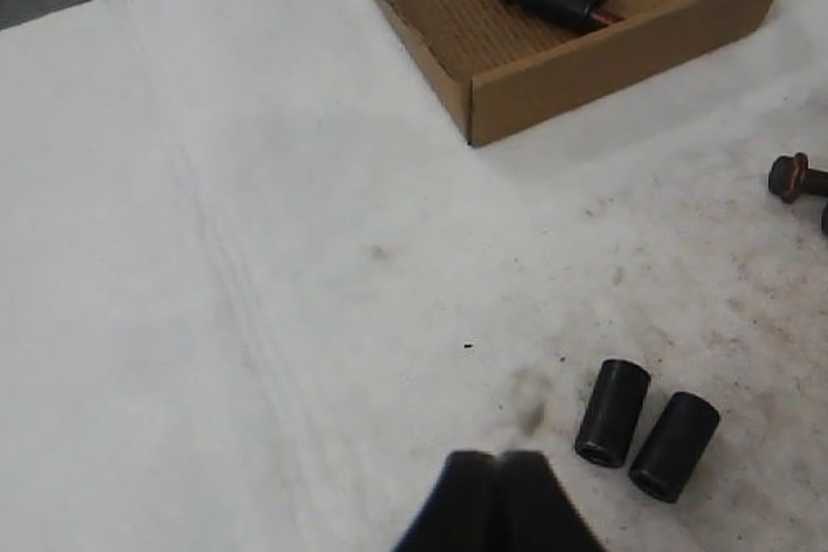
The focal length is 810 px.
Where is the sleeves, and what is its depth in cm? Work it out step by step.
Location: (617, 412)
Opposite edges: (596, 463), (629, 362)
Size in the image = sqrt((629 - 596)^2 + (463 - 362)^2) = 106 px
Actual size: about 3.6 cm
Distance from the camera = focal length * actual size / size in the image = 810 * 3.6 / 106 = 27.5 cm
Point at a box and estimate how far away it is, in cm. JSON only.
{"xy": [635, 58], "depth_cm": 34.9}
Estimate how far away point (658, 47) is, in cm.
35.0
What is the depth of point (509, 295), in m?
0.313
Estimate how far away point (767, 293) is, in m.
0.313
